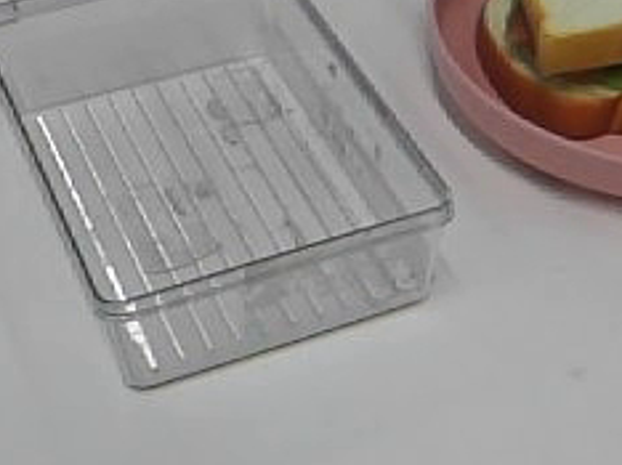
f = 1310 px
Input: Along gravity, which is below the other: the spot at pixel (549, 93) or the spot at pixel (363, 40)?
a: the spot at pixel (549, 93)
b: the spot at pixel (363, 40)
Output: b
